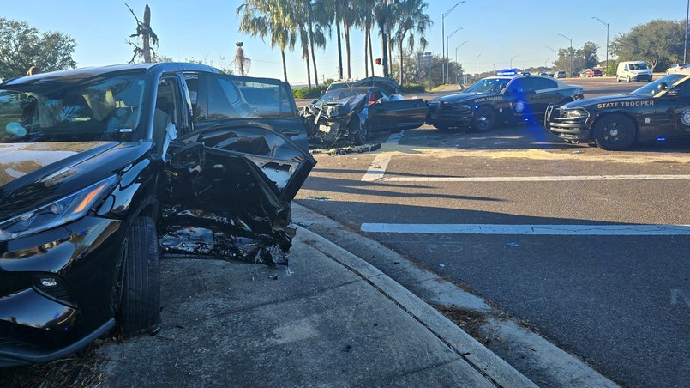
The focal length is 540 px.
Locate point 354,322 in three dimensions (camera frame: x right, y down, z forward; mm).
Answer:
(61, 851, 3601)

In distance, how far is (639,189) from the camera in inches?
303

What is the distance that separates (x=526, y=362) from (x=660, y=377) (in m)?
0.73

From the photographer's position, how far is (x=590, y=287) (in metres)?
4.43

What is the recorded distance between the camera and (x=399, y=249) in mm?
5565

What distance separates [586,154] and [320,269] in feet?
26.9

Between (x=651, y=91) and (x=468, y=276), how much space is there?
8.58 m

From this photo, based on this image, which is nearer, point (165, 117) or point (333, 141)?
point (165, 117)

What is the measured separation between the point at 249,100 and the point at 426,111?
896 cm

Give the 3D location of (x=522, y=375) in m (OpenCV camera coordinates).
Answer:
(0.97, 1.00, 3.00)

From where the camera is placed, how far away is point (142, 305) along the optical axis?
10.7 ft

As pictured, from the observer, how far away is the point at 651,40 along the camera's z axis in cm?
7621

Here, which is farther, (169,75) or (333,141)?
(333,141)

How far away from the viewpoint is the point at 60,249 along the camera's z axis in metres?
2.59

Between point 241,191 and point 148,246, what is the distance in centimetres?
120

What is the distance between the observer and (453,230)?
616cm

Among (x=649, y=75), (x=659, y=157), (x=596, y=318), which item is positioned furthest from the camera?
(x=649, y=75)

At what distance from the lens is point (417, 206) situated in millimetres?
7351

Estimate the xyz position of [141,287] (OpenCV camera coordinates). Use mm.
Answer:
(-1223, 559, 3224)

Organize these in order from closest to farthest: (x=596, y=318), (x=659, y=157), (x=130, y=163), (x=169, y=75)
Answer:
1. (x=130, y=163)
2. (x=596, y=318)
3. (x=169, y=75)
4. (x=659, y=157)

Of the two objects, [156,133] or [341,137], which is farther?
[341,137]

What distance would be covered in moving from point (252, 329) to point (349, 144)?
9719 mm

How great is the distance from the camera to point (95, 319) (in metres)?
2.79
